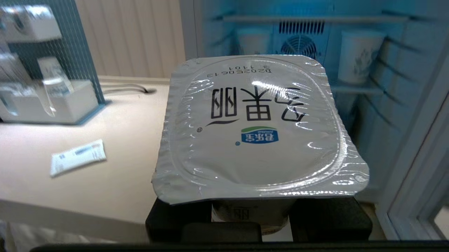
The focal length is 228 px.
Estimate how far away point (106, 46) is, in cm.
100.1
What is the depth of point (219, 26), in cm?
40.0
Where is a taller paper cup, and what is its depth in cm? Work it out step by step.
Pixel: (357, 55)
Edge pixels: (358, 83), (364, 29)
Apparent size = √((364 − 358)² + (83 − 29)²) = 54 px
Real size ≈ 9.7 cm
Depth = focal length × real size ÷ apparent size = 228 × 9.7 ÷ 54 = 41.0 cm
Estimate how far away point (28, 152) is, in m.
0.620
